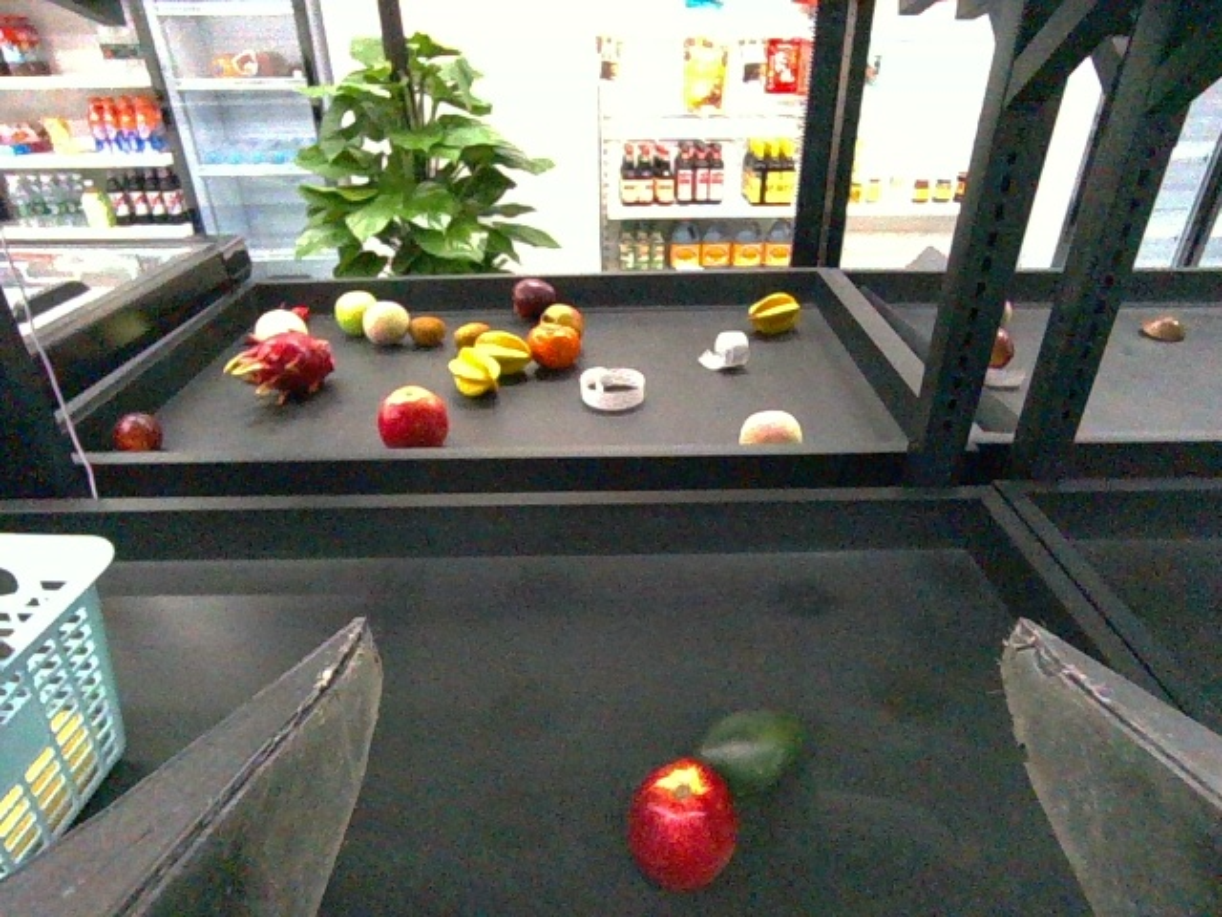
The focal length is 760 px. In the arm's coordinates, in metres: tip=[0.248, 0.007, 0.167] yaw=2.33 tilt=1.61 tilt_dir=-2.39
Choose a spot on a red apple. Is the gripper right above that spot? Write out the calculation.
Red apple: at (682, 824)
Where the gripper would land: below the picture
Offset right in the picture ≈ 0.028 m
Offset up in the picture ≈ 0.252 m
Picture right, in the arm's axes = (cos(yaw), sin(yaw)) = (cos(2.33), sin(2.33)) = (-0.688, 0.725)
Picture up, in the arm's axes = (-sin(yaw), cos(yaw)) = (-0.725, -0.688)
Move = offset right × picture right + offset up × picture up = 0.028 × (-0.688, 0.725) + 0.252 × (-0.725, -0.688) = (-0.202, -0.153) m
Target = tip + move = (0.248, 0.007) + (-0.202, -0.153) = (0.046, -0.146) m
Length of the move = √((-0.202)² + (-0.153)²) = 0.253 m
Lined up (within 0.02 m)? 0.253 ≥ 0.02, so no
